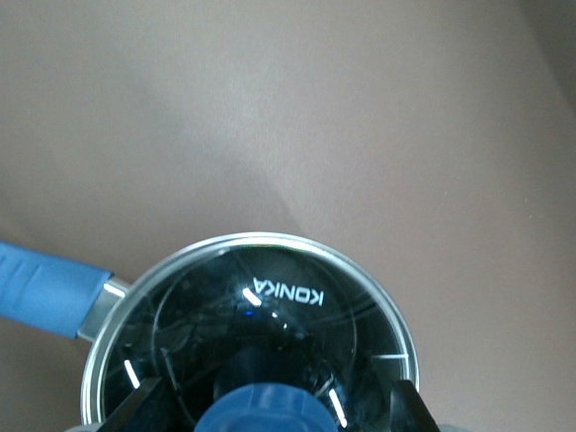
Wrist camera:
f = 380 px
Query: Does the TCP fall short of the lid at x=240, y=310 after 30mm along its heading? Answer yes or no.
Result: yes
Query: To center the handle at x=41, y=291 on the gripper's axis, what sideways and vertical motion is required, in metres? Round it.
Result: left by 0.11m; up by 0.04m
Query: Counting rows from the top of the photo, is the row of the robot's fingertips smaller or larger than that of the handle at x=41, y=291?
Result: larger
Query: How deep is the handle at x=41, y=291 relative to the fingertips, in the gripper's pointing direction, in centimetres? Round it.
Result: 2cm
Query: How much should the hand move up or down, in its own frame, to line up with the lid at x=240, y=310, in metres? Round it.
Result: up by 0.02m
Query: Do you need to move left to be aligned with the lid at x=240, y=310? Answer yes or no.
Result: yes
